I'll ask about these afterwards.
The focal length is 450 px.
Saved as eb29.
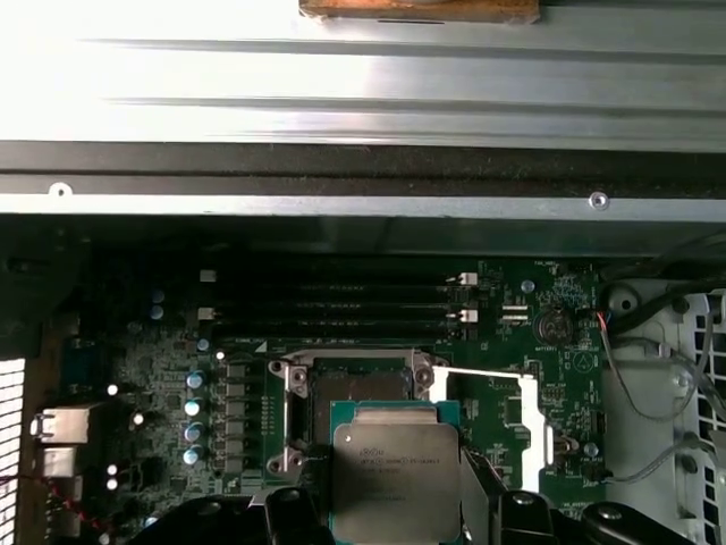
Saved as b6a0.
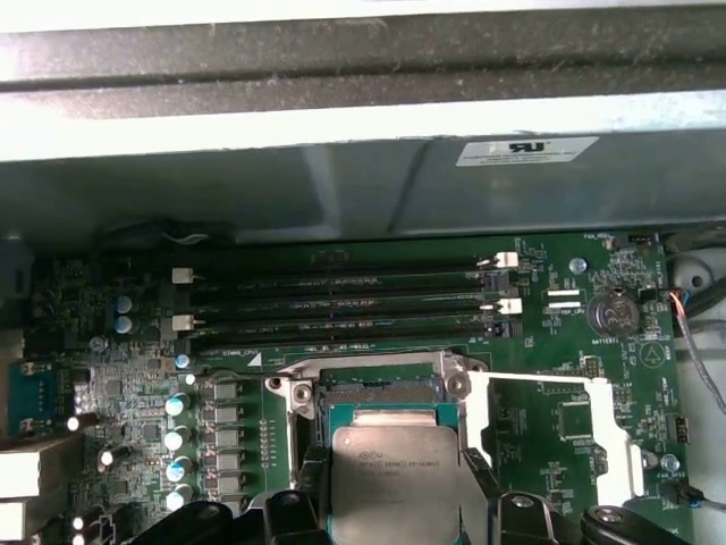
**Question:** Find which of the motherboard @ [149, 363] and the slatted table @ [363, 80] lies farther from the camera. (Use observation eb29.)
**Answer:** The slatted table.

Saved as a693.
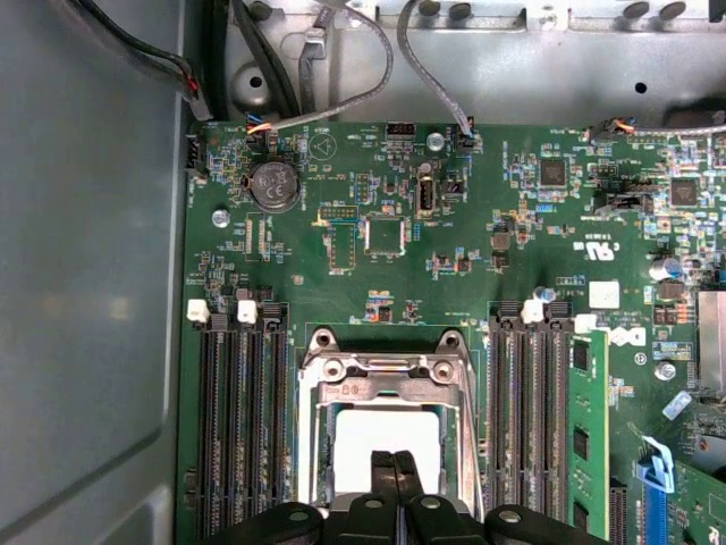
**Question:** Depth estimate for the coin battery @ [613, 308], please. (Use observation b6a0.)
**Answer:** 20.8 centimeters.

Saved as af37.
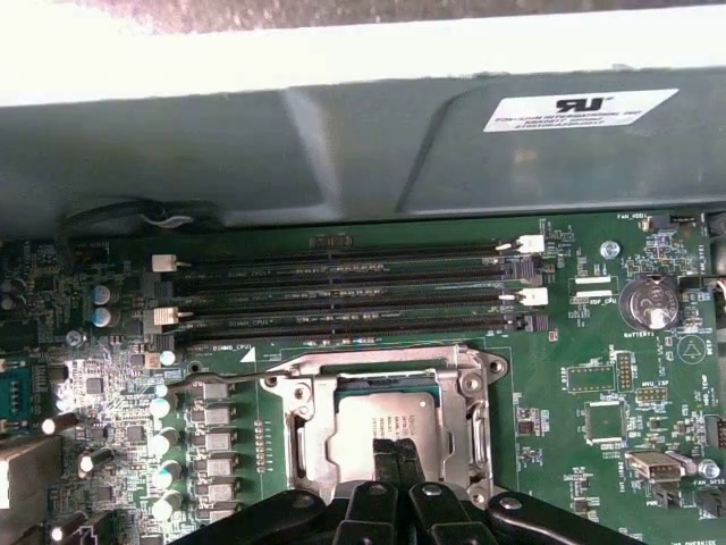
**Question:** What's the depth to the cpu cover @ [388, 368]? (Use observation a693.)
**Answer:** 18.9 centimeters.

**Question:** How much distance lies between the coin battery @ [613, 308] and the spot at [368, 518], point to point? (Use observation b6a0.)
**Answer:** 14.6 centimeters.

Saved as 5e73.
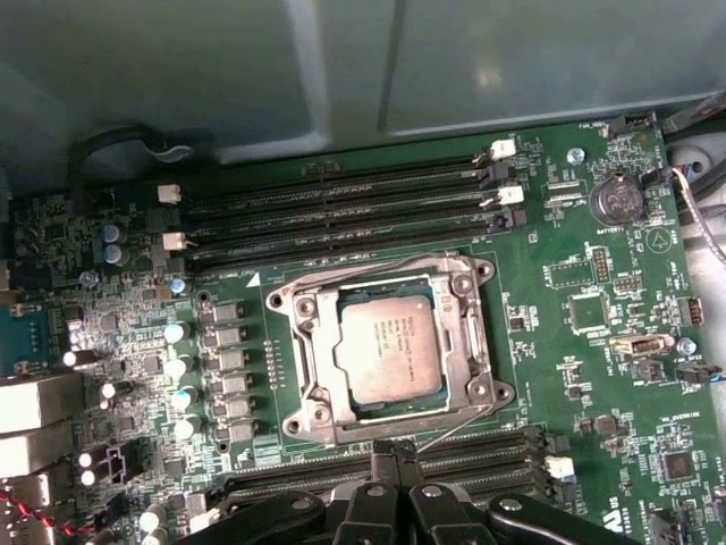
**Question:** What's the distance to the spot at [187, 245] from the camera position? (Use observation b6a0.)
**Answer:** 20.9 centimeters.

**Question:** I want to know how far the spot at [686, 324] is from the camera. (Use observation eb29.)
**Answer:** 27.8 centimeters.

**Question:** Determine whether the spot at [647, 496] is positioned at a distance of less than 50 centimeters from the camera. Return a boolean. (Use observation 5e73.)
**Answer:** True

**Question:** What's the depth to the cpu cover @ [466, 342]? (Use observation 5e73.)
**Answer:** 19.6 centimeters.

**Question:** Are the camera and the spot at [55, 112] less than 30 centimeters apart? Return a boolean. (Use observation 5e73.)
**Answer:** True

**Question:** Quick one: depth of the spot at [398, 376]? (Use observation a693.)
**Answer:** 18.9 centimeters.

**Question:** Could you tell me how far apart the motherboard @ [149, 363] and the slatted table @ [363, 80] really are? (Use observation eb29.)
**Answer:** 21.9 centimeters.

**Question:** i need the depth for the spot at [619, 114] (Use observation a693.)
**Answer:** 21.3 centimeters.

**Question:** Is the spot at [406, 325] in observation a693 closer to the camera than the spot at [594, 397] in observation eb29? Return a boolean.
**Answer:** True

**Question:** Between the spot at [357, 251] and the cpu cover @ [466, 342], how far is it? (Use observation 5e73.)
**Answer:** 6.2 centimeters.

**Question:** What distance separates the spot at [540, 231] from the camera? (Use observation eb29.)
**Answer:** 19.9 centimeters.

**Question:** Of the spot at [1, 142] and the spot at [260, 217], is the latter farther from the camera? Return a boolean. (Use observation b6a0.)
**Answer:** True

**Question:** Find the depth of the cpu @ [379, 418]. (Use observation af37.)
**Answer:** 17.9 centimeters.

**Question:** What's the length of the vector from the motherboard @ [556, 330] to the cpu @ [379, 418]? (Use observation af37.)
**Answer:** 8.3 centimeters.

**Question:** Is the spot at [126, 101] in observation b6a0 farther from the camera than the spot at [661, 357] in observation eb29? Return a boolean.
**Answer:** False

